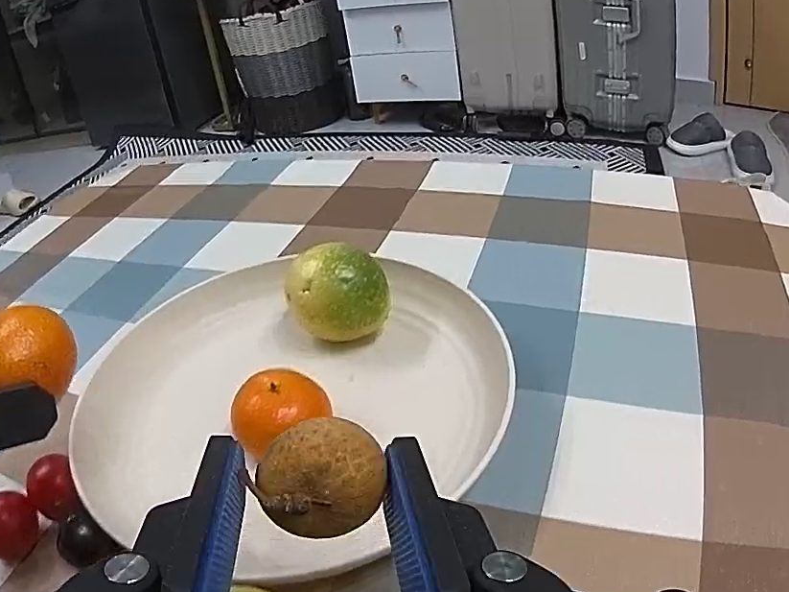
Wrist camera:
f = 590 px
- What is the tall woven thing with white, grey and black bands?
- A basket
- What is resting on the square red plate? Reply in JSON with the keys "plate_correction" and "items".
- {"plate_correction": "The plate is round and off-white, not square and red", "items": ["yellow-green fruit", "orange fruit"]}
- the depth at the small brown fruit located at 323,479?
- 0.114 m.
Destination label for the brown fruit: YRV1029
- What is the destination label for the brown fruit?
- YRV1029
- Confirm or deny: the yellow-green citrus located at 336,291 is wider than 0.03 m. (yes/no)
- Yes.
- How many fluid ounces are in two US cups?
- Two US cups equal 16 US fluid ounces.
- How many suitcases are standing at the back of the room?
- Two
